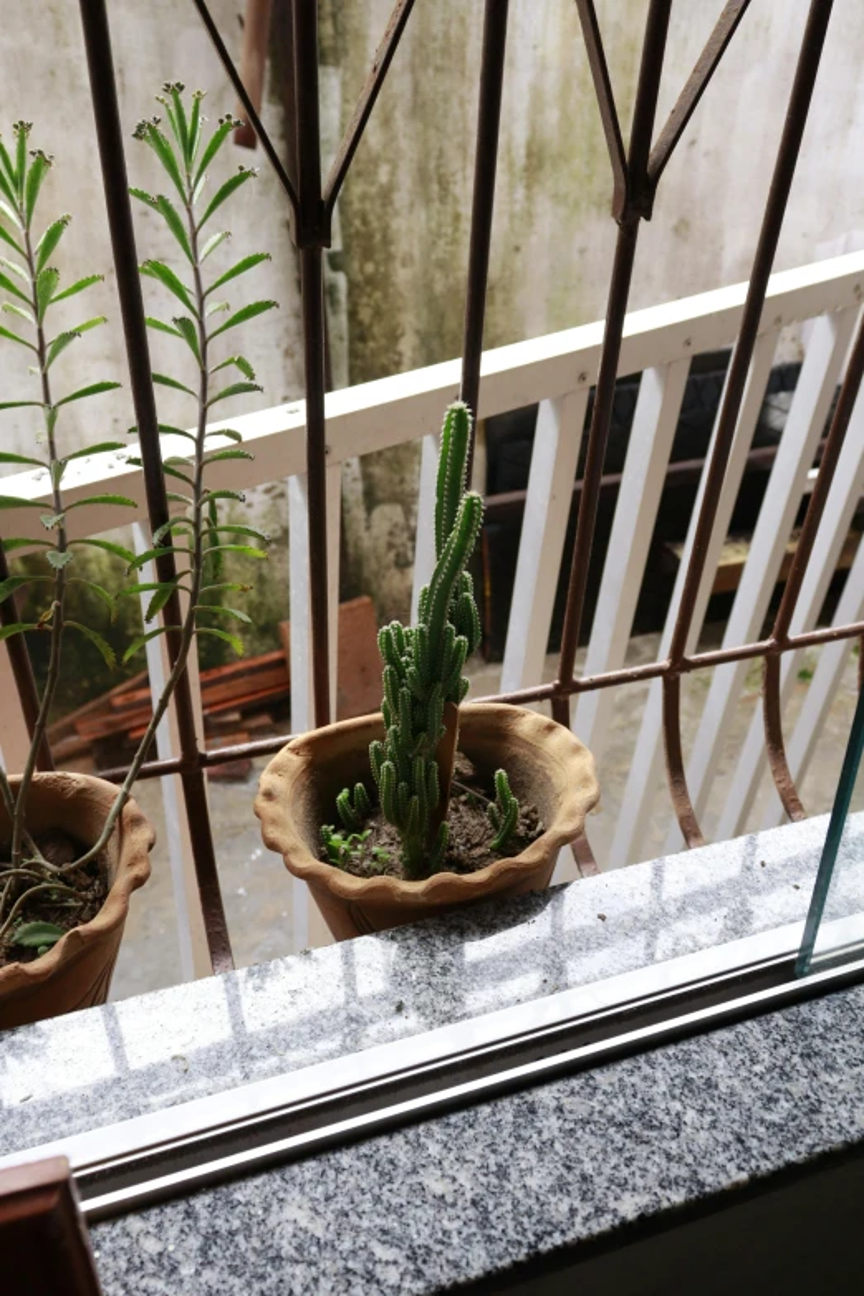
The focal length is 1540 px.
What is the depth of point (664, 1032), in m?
0.825
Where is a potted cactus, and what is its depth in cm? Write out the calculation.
Position in the image: (429, 765)
Edges: (394, 924), (469, 412)
Size in the image = √((469 - 394)² + (924 - 412)²) = 517 px
Actual size ≈ 31.8 cm
Depth = focal length × actual size / size in the image = 1540 × 31.8 / 517 = 94.7 cm
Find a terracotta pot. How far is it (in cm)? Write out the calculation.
Position in the image: (487, 750)
Edges: (265, 840), (596, 783)
Size in the image = √((596 - 265)² + (840 - 783)²) = 336 px
Actual size ≈ 21.3 cm
Depth = focal length × actual size / size in the image = 1540 × 21.3 / 336 = 97.6 cm
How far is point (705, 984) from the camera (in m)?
0.845
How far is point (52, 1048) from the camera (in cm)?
84.6
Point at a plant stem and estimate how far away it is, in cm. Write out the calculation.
Position in the image: (196, 563)
Edges: (81, 866), (191, 181)
Size in the image = √((191 - 81)² + (866 - 181)²) = 694 px
Actual size ≈ 39.1 cm
Depth = focal length × actual size / size in the image = 1540 × 39.1 / 694 = 86.8 cm
